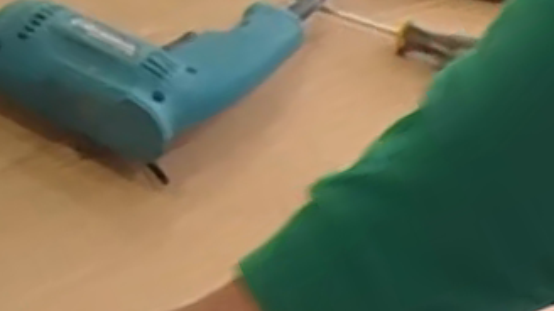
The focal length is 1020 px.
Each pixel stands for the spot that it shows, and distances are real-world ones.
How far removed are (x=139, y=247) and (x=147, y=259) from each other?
0.012 metres

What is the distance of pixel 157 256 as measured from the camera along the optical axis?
1.971ft

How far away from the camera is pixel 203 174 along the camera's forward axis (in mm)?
667

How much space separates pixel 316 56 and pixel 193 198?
17.0cm

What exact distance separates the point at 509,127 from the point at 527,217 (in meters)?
0.028

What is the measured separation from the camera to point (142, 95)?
2.018ft

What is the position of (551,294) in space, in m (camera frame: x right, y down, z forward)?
(0.090, 0.046, 0.342)

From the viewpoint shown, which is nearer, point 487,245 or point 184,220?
point 487,245

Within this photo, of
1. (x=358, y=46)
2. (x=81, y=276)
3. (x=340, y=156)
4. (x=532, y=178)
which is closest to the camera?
(x=532, y=178)

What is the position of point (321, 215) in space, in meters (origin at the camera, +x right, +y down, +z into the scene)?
(0.014, 0.019, 0.327)

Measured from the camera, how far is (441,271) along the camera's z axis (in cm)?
32.3

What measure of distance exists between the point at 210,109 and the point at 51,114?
101mm

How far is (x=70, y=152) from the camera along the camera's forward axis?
2.145 ft

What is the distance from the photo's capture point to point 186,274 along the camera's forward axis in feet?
1.935

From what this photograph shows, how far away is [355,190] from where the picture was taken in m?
0.328

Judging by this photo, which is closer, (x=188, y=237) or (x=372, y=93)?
(x=188, y=237)

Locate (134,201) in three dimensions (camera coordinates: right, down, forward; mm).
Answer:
(-89, 29, 641)

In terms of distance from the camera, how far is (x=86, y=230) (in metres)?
0.610

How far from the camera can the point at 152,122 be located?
0.621m

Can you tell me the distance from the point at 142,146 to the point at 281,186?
9.6cm

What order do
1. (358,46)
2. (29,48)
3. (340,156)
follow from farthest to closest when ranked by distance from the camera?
(358,46)
(340,156)
(29,48)

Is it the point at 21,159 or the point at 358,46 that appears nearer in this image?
the point at 21,159

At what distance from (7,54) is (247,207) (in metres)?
0.181
